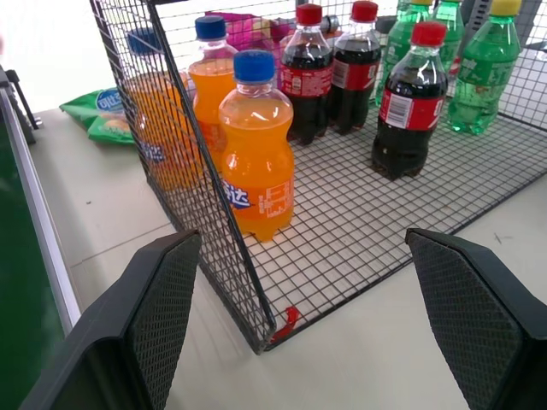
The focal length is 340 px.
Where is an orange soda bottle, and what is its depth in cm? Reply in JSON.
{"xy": [255, 113], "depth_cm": 23.7}
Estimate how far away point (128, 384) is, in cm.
6.2
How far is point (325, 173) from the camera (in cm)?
38.8
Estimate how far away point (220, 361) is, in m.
0.224
